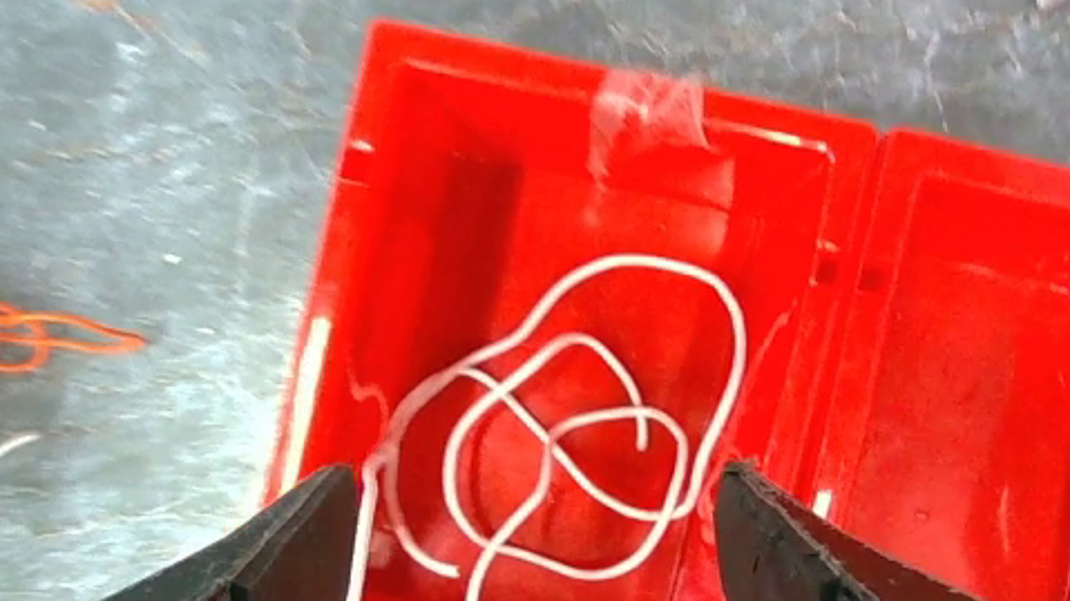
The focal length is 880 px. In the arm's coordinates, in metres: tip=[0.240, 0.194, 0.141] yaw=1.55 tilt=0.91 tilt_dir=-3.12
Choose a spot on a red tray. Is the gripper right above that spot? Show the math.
Red tray: at (910, 325)
Going straight down, the gripper lands at: (558, 450)
Offset right in the image ≈ 0.108 m
Offset up in the image ≈ 0.037 m
Image right, in the arm's axes = (cos(yaw), sin(yaw)) = (cos(1.55), sin(1.55)) = (0.021, 1.000)
Image up, in the arm's axes = (-sin(yaw), cos(yaw)) = (-1.000, 0.021)
Move = offset right * image right + offset up * image up = 0.108 * (0.021, 1.000) + 0.037 * (-1.000, 0.021) = (-0.035, 0.109) m
Goal = tip + move = (0.240, 0.194) + (-0.035, 0.109) = (0.205, 0.303) m
Length of the move = sqrt((-0.035)^2 + 0.109^2) = 0.114 m
Lined up (within 0.02 m)? 0.114 >= 0.02, so no
